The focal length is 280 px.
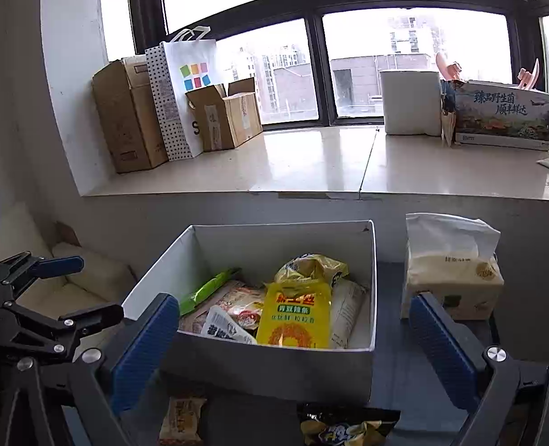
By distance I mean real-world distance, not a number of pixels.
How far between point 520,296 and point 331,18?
962mm

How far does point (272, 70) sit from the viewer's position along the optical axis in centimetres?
92.0

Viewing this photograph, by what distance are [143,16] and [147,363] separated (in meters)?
1.378

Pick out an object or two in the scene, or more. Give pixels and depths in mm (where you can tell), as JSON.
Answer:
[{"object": "orange-beige snack packet", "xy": [183, 421], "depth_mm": 248}, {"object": "yellow pouch", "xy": [297, 317], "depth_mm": 300}, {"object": "wide window sill", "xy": [342, 161]}, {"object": "white container", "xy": [410, 103], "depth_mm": 616}, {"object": "white box", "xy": [279, 369], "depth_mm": 236}, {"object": "tissue pack", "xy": [450, 265], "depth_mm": 298}]

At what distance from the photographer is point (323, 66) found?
817 millimetres

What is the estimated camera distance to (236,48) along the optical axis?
912 mm

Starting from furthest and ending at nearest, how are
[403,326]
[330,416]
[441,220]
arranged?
[403,326] → [441,220] → [330,416]

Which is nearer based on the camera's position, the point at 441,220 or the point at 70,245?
the point at 441,220

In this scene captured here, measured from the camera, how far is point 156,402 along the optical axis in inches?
11.36

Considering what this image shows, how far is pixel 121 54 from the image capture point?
888 millimetres

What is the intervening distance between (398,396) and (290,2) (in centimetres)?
106.5

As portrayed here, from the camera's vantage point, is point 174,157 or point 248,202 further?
point 174,157

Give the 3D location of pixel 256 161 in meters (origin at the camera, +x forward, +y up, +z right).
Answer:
(0.663, 0.148, -0.045)

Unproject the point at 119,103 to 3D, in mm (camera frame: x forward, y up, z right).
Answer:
(754, 390, -520)

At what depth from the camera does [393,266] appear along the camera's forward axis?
1.453ft

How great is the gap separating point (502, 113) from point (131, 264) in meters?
1.178

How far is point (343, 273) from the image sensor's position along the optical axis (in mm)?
359

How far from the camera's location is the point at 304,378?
0.775ft
